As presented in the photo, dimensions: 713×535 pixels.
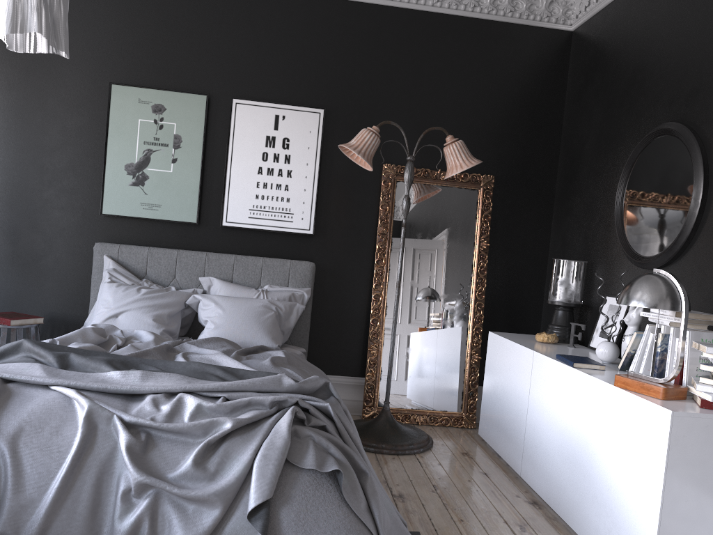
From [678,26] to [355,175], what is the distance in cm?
258

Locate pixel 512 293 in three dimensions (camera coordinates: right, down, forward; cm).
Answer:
(139, 12, 551)

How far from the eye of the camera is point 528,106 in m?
5.43

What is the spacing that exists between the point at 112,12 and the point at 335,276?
2.82 meters

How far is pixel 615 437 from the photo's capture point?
2.97m

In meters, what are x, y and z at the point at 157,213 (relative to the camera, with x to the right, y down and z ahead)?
(-1.64, -0.55, 5.10)

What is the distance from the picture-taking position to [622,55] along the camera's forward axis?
14.9ft

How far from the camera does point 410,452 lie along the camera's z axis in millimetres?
4435

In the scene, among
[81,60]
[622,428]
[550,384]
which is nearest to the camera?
[622,428]

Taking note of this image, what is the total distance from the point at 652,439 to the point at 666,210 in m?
1.68

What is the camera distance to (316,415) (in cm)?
286

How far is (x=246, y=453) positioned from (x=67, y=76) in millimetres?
3900

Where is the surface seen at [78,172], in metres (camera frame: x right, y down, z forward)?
(-2.28, -0.88, 5.06)

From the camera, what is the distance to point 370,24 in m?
5.24

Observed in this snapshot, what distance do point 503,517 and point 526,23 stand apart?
4.08 meters

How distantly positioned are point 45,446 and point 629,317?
9.96 feet

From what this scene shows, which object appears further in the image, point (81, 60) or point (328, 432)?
point (81, 60)

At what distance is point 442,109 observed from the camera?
5347 millimetres

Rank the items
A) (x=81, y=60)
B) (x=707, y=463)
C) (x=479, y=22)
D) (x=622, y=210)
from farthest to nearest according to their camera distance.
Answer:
(x=479, y=22)
(x=81, y=60)
(x=622, y=210)
(x=707, y=463)

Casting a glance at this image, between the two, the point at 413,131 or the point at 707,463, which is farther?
the point at 413,131

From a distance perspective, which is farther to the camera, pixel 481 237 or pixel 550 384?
pixel 481 237

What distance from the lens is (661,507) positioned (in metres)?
2.59

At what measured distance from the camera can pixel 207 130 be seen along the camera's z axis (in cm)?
515
